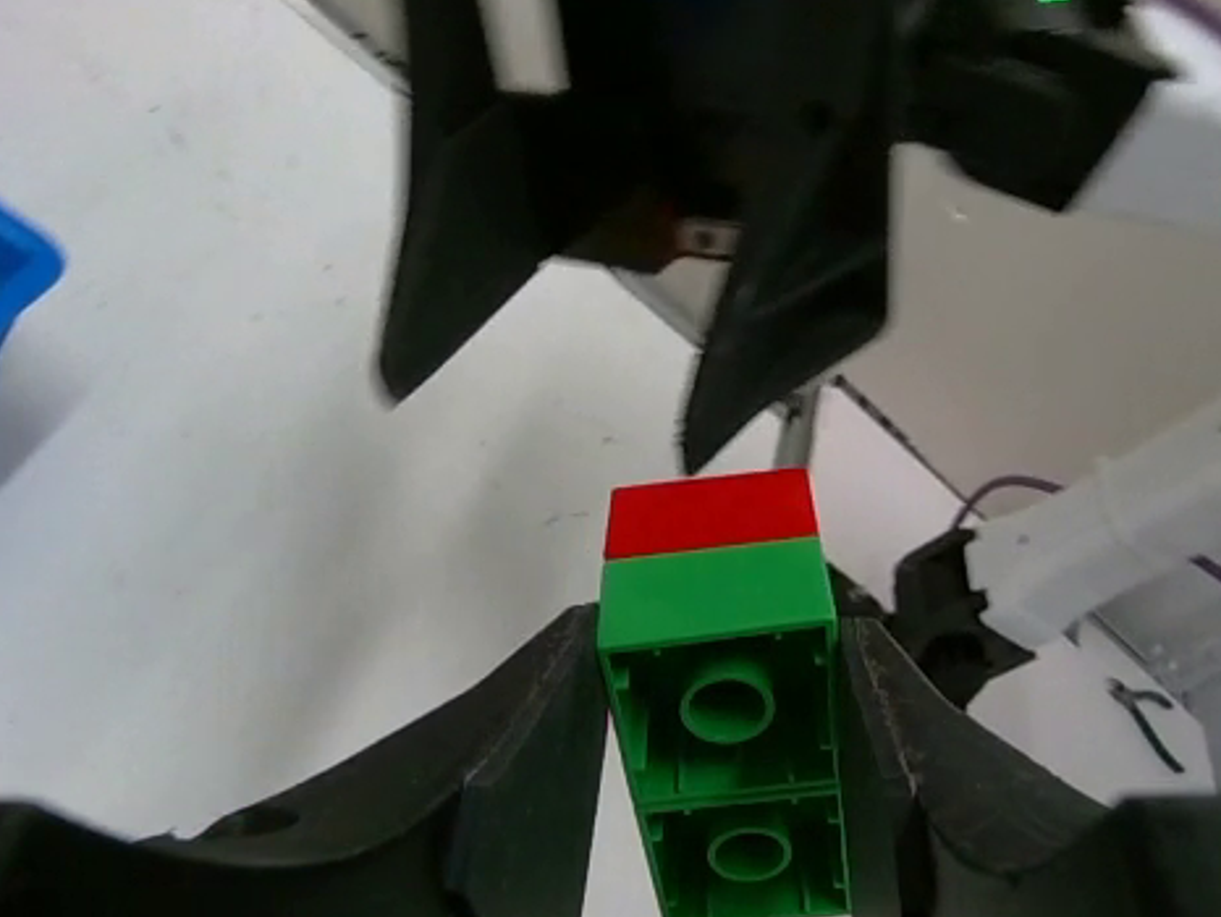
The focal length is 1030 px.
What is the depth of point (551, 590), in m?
0.557
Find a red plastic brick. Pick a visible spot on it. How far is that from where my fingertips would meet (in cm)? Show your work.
Where the fingertips would meet: at (721, 637), depth ~ 14.9 cm
Red plastic brick: at (700, 512), depth ~ 15.7 cm
Forward = object depth - fingertip depth = 15.7 - 14.9 = 0.8 cm
Right of the fingertips ~ -0.3 cm
Down from the fingertips ~ -1.8 cm
Total distance = sqrt(forward**2 + right**2 + down**2) = sqrt(0.8**2 + (-0.3)**2 + (-1.8)**2) = 2.0 cm
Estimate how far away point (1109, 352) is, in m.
0.818
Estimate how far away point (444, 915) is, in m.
0.073
